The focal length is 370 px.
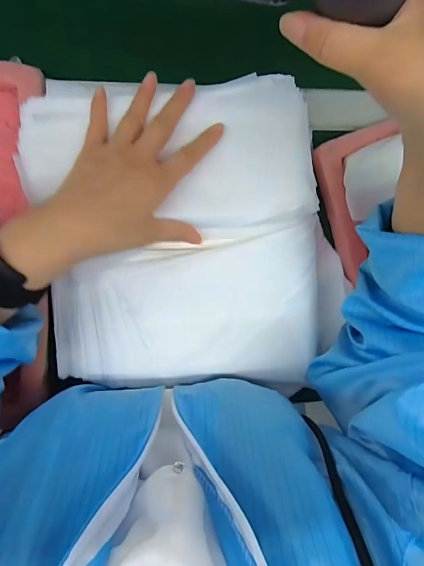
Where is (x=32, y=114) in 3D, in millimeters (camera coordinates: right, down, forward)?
(-149, -140, 300)

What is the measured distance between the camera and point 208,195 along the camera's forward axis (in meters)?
0.312

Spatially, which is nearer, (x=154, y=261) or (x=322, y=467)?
(x=322, y=467)

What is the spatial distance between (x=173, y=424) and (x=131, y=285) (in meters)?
0.130

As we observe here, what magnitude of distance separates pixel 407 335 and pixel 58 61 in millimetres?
568

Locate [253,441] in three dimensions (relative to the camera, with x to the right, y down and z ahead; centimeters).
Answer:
(3.0, 11.4, 26.9)

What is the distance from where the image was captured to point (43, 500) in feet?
0.700

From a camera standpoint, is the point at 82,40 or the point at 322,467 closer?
the point at 322,467

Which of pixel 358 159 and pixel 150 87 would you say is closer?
pixel 150 87

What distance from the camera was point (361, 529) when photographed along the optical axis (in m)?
0.203

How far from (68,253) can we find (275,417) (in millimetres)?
202

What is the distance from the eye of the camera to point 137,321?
0.343 metres

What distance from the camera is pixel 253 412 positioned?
11.65 inches

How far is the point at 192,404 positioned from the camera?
0.965 feet

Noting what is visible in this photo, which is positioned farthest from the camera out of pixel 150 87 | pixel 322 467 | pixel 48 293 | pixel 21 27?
pixel 21 27

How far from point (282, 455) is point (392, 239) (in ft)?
0.560

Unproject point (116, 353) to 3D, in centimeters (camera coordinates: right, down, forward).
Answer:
(-8.8, 6.5, 34.3)

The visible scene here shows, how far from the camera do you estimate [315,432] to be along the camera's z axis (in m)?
0.286

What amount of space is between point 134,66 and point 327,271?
1.522 ft

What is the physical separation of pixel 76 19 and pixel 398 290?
1.833 feet

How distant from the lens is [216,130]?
0.310m

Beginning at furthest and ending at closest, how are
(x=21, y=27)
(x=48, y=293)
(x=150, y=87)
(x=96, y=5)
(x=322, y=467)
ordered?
(x=96, y=5), (x=21, y=27), (x=48, y=293), (x=150, y=87), (x=322, y=467)

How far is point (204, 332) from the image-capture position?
0.352 meters
